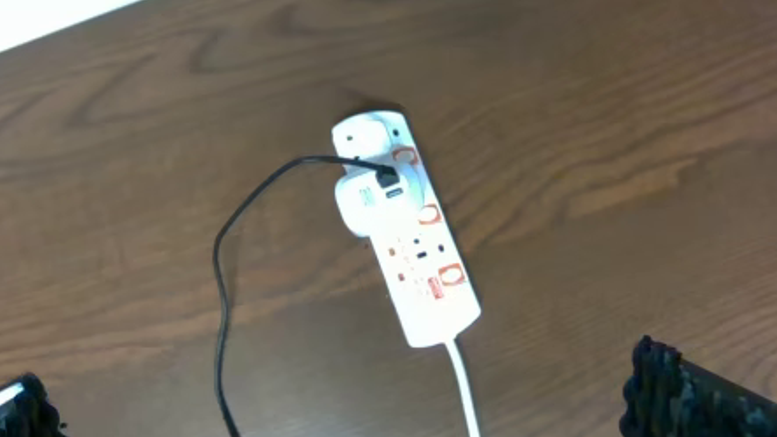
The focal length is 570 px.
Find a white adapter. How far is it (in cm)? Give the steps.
Location: (390, 207)
Endpoints: (353, 116), (444, 342)
Size in the image = sqrt((444 - 353)^2 + (342 - 116)^2) = 244 px
True size: about 20.7 cm
Distance from the camera = focal length * true size / size in the image = 570 * 20.7 / 244 = 48.4 cm
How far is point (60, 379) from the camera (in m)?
0.52
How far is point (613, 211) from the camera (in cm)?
48.7
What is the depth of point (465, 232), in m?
0.50
